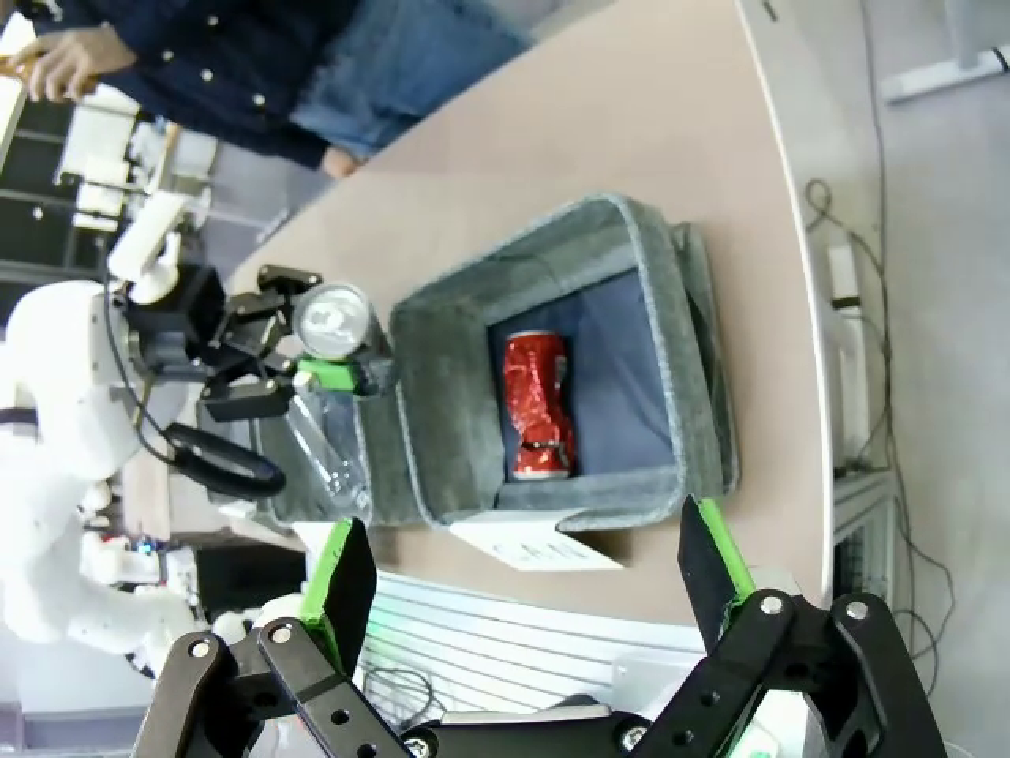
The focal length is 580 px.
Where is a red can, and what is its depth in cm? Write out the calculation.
Position in the image: (537, 403)
Opposite edges: (530, 332), (545, 479)
Size in the image = sqrt((545 - 530)^2 + (479 - 332)^2) = 148 px
Physical size: about 12.6 cm
Depth = focal length * physical size / size in the image = 580 * 12.6 / 148 = 49.4 cm
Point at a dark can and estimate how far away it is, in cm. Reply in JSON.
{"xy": [335, 321], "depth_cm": 36.5}
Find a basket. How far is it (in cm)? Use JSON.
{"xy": [460, 411], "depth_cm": 58.3}
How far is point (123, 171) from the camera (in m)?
3.703
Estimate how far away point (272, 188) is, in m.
3.478
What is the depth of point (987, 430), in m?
0.890
